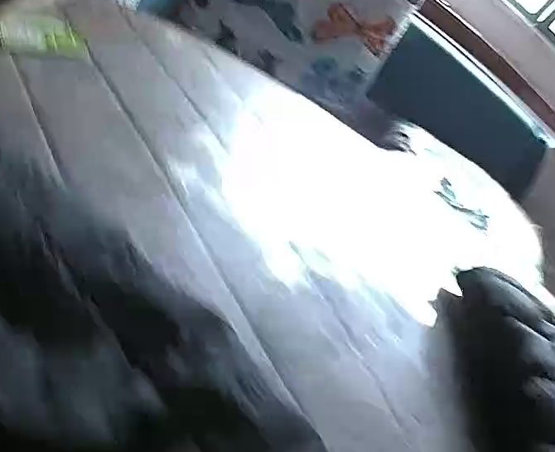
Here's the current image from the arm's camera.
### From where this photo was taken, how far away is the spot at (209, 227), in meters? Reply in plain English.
The depth is 0.269 meters.

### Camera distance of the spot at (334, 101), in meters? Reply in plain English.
I'd estimate 1.504 meters.

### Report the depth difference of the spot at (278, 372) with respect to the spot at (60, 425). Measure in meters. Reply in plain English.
The gap is 0.089 meters.

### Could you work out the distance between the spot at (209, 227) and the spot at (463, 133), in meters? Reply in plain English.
Looks like 1.516 meters.

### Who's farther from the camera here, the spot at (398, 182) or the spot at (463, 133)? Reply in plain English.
Farther: the spot at (463, 133)

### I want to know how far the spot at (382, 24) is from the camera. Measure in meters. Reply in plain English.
It's about 1.426 meters away.

